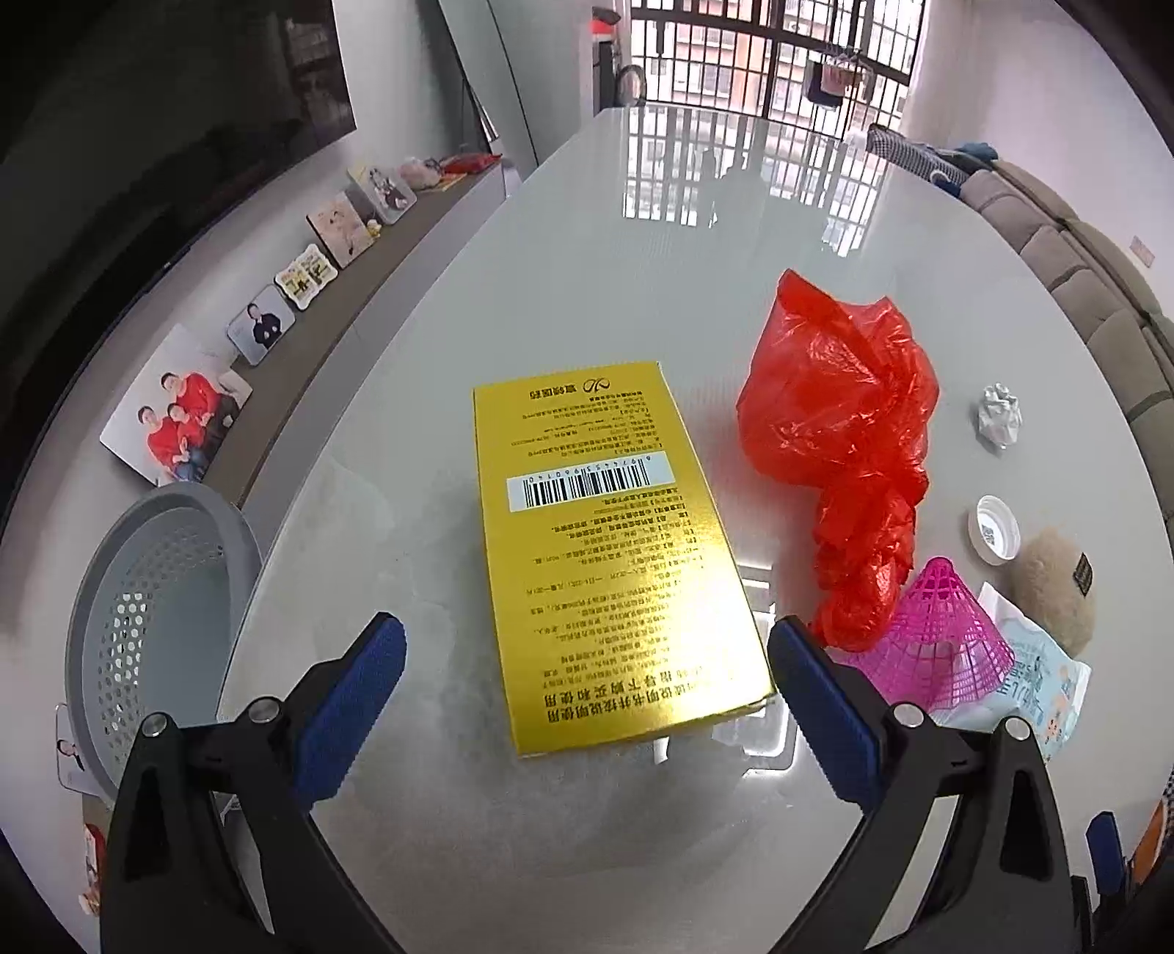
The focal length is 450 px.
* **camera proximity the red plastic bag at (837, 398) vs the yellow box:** the yellow box
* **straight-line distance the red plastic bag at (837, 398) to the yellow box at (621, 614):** 0.118 metres
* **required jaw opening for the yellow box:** 0.062 metres
